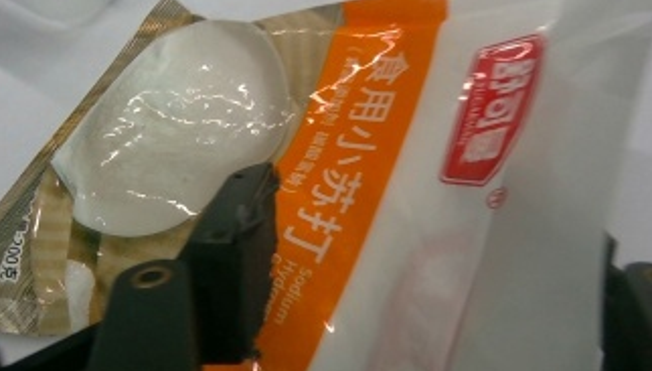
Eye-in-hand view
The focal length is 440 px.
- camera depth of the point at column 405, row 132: 13.0cm
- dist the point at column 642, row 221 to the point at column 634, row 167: 1.9cm
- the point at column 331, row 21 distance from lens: 15.4cm
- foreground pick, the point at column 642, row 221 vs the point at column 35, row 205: the point at column 642, row 221
